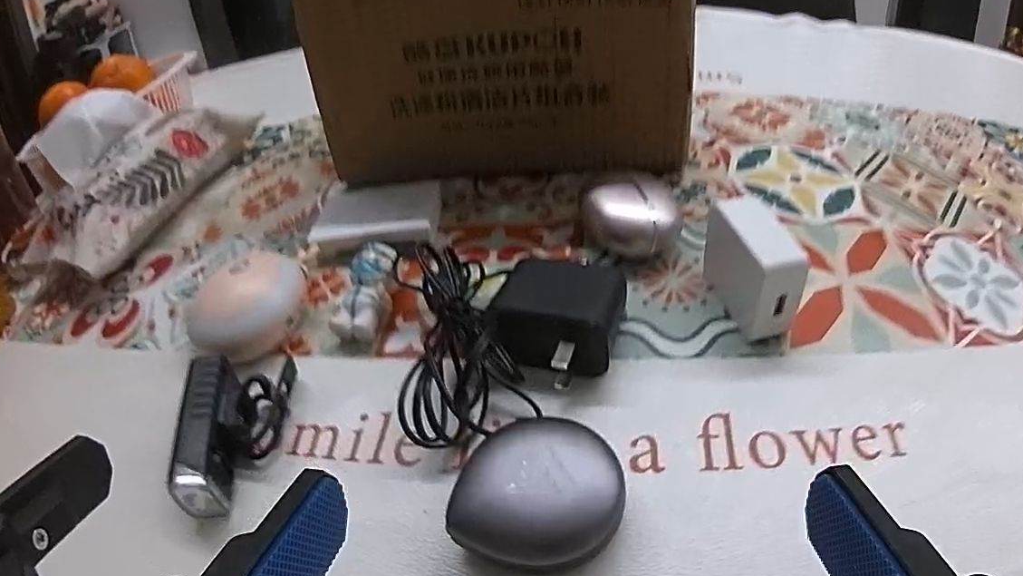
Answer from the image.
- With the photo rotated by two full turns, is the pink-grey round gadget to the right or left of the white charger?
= left
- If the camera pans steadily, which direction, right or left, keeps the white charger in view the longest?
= right
